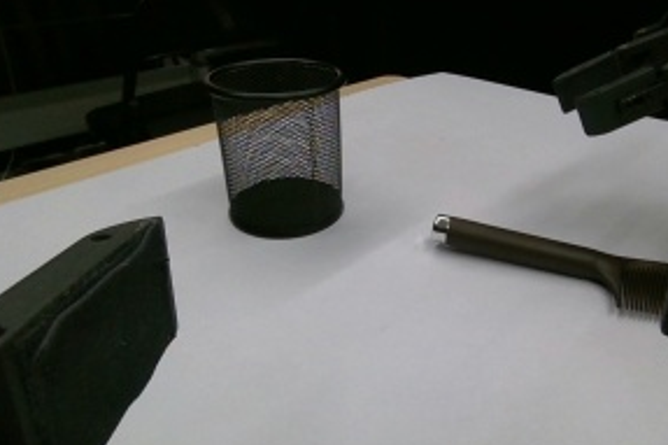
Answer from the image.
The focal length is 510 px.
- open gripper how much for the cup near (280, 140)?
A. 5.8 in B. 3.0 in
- B
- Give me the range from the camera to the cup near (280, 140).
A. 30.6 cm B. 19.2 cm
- A
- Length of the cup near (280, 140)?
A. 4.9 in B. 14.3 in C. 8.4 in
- A
